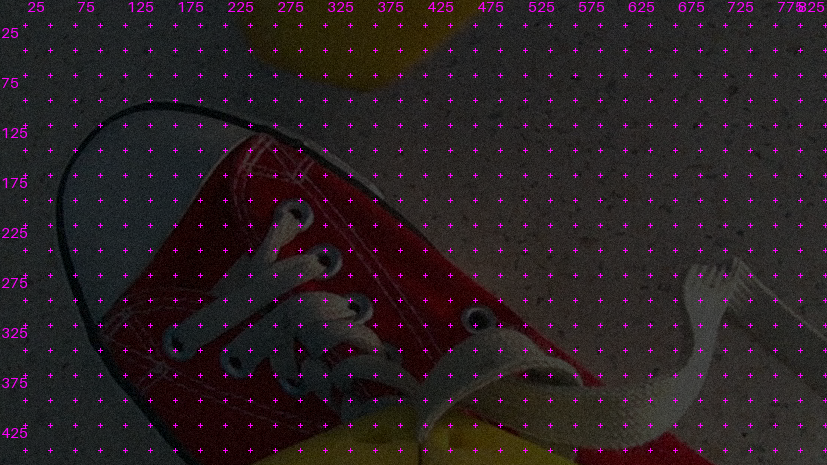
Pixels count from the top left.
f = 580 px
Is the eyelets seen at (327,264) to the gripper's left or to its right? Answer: From what I can see, left.
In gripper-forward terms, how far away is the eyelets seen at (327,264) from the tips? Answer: 2.3 in in the pointing direction.
